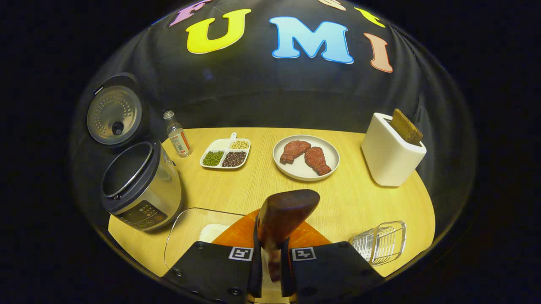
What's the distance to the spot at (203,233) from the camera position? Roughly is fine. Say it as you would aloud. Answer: two hundred ten millimetres
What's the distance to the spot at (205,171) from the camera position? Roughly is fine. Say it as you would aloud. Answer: three hundred eighty-three millimetres
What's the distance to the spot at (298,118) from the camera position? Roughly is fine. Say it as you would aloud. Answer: five hundred eighty-five millimetres
